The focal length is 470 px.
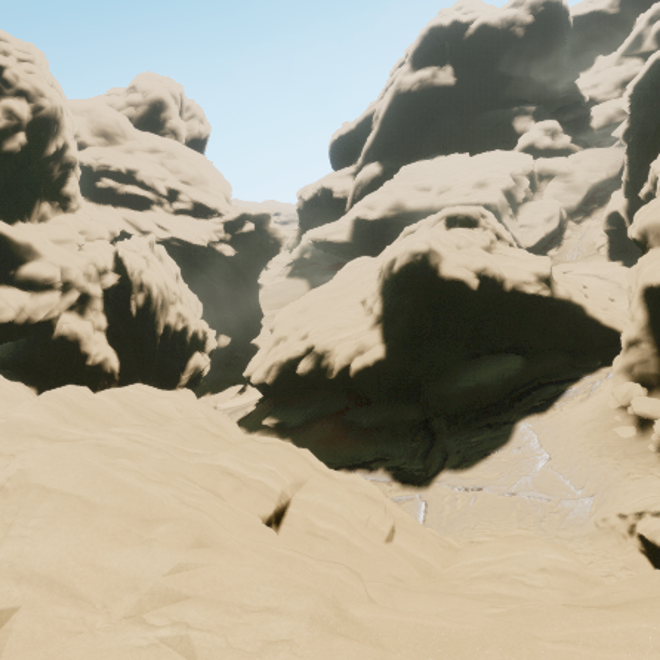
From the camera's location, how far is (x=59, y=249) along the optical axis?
37084 millimetres

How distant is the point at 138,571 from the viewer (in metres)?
5.70

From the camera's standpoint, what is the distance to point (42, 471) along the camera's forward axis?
7046 millimetres

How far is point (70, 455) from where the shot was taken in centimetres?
779

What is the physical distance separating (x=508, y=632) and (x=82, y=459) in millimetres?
6189

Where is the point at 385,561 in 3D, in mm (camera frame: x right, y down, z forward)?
(1386, 5530, 12136)

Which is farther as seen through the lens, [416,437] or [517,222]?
[517,222]

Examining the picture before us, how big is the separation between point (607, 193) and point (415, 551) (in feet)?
237

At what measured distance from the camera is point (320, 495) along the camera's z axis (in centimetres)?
1288

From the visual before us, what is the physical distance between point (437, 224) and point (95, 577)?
35137 mm

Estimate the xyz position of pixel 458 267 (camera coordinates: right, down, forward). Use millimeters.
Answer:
(8452, -4265, 30476)

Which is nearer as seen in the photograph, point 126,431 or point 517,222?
point 126,431

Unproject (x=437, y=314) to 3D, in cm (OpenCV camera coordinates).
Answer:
(745, -124, 3240)

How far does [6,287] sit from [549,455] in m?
36.5

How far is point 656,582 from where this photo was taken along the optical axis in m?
8.98

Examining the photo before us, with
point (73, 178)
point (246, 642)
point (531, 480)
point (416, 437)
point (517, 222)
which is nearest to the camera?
point (246, 642)

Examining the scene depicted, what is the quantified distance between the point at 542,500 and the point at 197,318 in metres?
37.1

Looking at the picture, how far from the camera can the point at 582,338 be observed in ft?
108

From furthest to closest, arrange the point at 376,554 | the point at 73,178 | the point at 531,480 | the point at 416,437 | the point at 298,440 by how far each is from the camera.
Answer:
the point at 73,178 → the point at 298,440 → the point at 416,437 → the point at 531,480 → the point at 376,554

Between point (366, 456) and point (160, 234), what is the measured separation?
40425 millimetres

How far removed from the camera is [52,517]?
6.37 m

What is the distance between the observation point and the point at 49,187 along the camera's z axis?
39.9 metres

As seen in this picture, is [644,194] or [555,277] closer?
[555,277]
